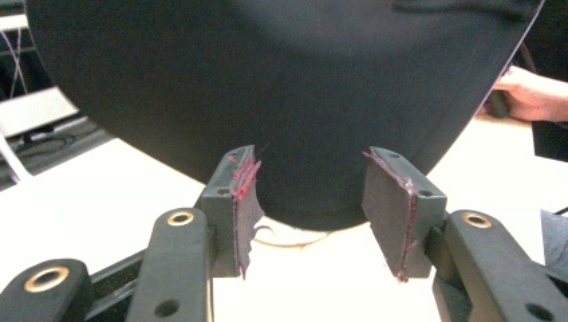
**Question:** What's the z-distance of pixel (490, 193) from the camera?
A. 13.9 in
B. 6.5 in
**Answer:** A

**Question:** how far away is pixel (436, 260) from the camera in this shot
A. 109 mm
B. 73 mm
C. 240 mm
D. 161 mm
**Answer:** B

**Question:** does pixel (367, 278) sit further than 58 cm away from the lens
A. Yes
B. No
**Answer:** B

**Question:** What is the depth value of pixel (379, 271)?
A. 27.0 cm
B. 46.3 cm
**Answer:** A

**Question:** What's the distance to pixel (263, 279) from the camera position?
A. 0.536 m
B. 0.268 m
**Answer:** B

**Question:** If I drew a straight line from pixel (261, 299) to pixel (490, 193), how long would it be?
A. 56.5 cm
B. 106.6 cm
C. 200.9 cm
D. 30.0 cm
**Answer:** D

